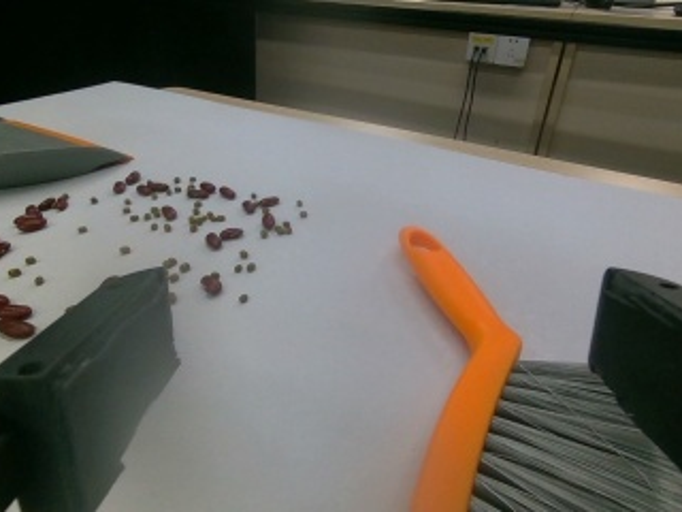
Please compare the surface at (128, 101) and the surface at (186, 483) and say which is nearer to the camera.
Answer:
The surface at (186, 483).
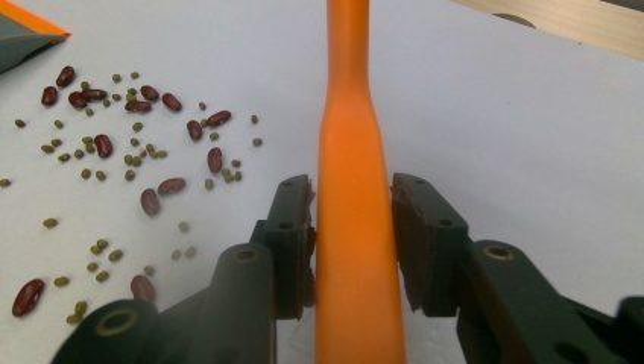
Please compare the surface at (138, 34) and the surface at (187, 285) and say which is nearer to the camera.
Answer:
The surface at (187, 285).
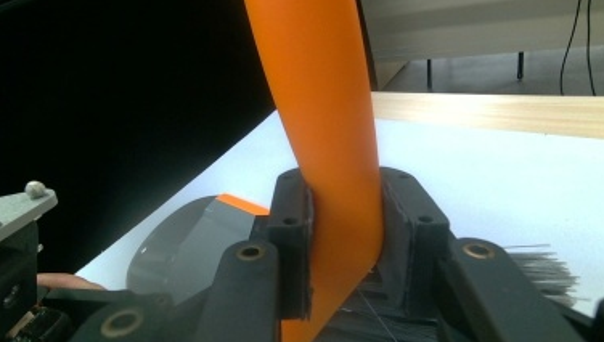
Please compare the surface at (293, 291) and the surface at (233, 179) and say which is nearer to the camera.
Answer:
The surface at (293, 291).
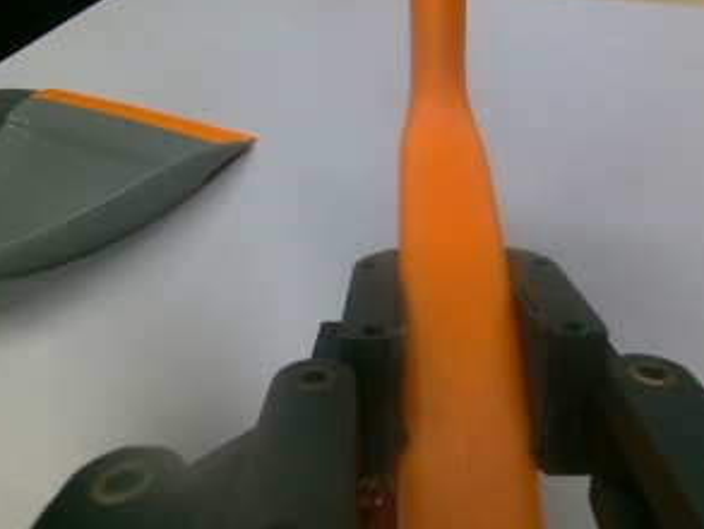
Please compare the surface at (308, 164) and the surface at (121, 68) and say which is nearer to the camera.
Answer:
The surface at (308, 164).
